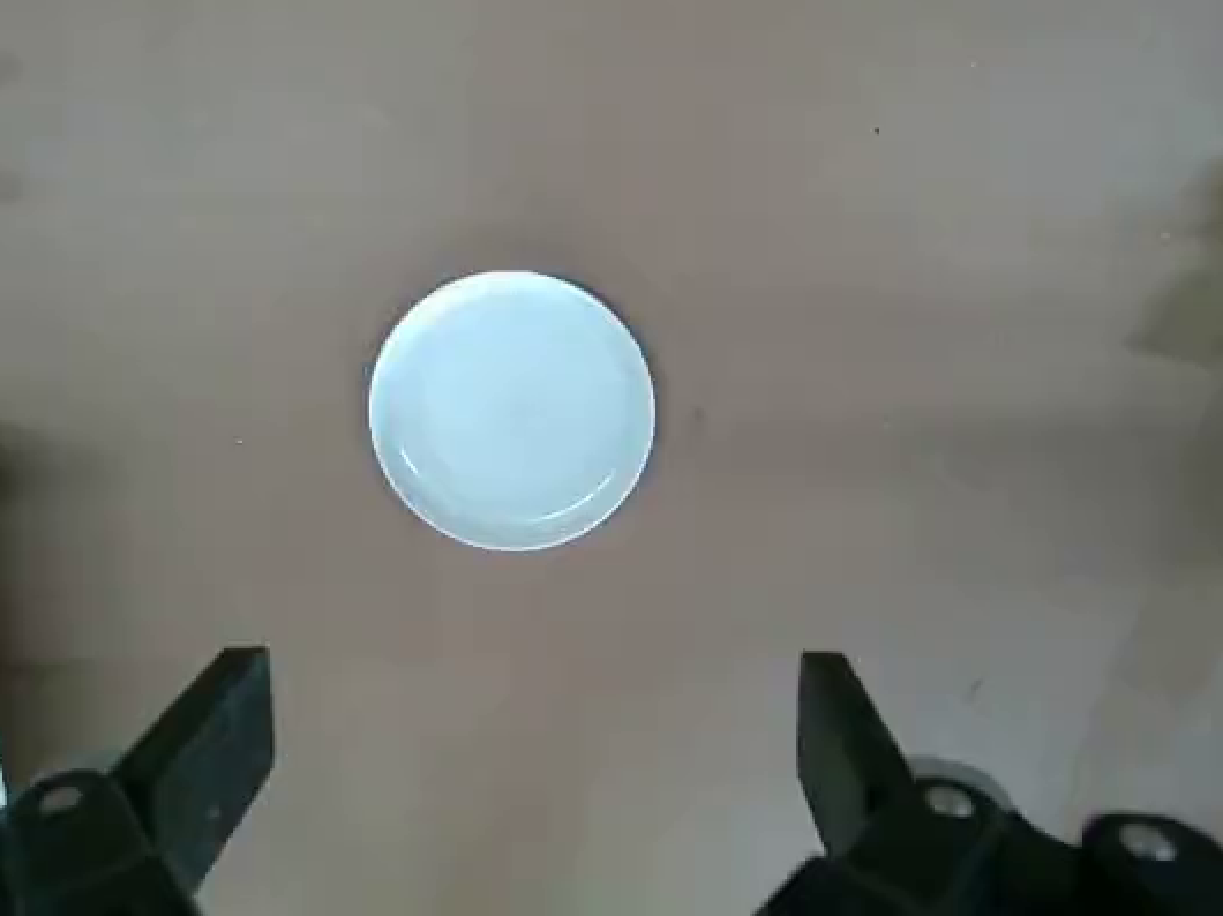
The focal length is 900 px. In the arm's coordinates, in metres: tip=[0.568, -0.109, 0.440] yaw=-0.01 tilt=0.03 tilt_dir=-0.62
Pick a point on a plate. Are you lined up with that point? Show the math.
Plate: at (508, 391)
Spot straight below the gripper: (571, 359)
Gap right in the picture ≈ -0.040 m
Gap up in the picture ≈ -0.020 m
Picture right, in the arm's axes = (cos(yaw), sin(yaw)) = (cos(-0.01), sin(-0.01)) = (1.000, -0.010)
Picture up, in the arm's axes = (-sin(yaw), cos(yaw)) = (0.010, 1.000)
Move = gap right · picture right + gap up · picture up = -0.040 · (1.000, -0.010) + (-0.020) · (0.010, 1.000) = (-0.040, -0.020) m
Target = tip + move = (0.568, -0.109) + (-0.040, -0.020) = (0.528, -0.129) m
Length of the move = √((-0.040)² + (-0.020)²) = 0.045 m
Lined up (within 0.02 m)? 0.045 ≥ 0.02, so no
